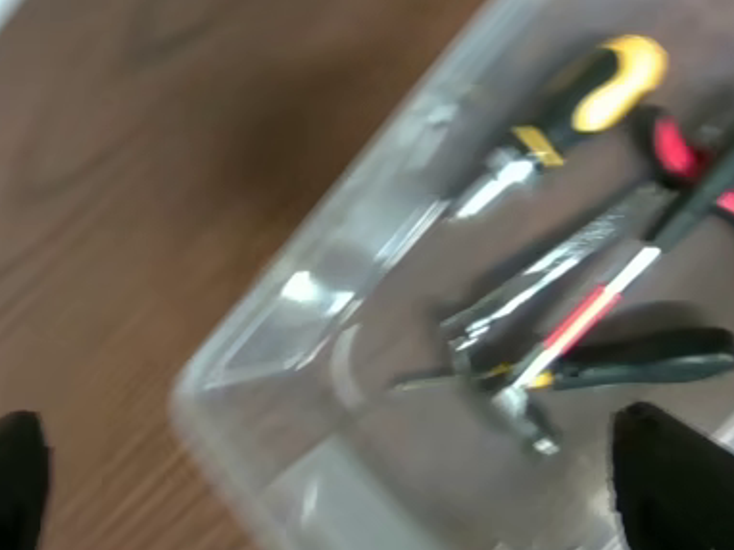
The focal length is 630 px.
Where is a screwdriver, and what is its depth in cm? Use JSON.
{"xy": [592, 93], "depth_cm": 27.3}
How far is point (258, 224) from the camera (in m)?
0.34
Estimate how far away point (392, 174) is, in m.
0.32
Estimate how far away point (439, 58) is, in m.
0.32
